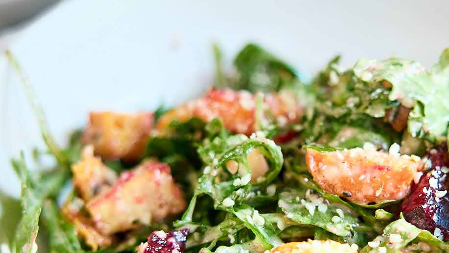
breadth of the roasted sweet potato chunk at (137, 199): 0.018 m
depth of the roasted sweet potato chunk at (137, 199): 0.424 m
